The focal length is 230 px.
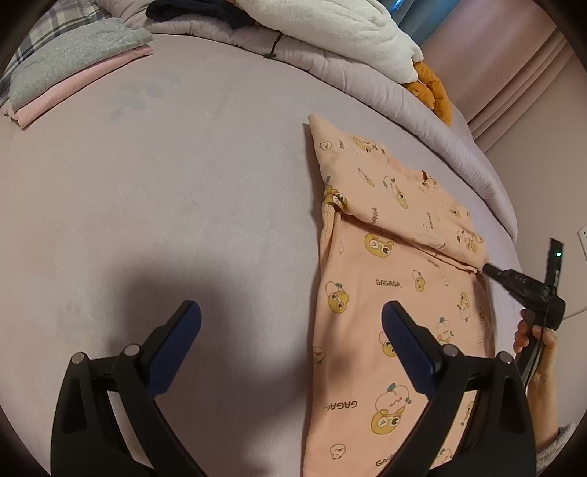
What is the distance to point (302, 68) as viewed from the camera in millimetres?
446

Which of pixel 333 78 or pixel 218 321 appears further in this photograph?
pixel 333 78

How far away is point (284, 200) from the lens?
0.223 metres

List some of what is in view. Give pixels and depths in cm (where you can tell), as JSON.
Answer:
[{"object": "rolled lilac quilt", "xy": [421, 121], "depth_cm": 46.8}, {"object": "orange plush", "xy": [429, 87], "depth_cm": 56.0}, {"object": "small peach garment", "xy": [396, 293], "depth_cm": 21.9}, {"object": "lilac bed", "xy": [183, 202], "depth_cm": 17.7}, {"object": "white plush", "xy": [330, 22]}]

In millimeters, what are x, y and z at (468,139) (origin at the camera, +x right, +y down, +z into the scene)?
(841, -497, 781)

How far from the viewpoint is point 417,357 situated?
7.3 centimetres

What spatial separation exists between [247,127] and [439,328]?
0.346m

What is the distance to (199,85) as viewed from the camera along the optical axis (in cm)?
26.9

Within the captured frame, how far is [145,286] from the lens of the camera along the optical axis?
13.4 cm

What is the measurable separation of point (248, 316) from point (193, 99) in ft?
0.945

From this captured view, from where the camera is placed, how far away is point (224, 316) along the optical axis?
15.0 cm

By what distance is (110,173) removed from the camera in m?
0.157

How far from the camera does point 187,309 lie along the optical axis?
0.325ft

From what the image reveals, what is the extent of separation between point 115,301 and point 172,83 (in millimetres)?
321

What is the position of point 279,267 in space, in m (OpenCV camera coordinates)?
(-0.012, 0.020, 0.186)

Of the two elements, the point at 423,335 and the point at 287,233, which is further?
the point at 287,233

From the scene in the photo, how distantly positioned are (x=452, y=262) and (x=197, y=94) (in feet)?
1.536

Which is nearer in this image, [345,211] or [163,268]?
[163,268]
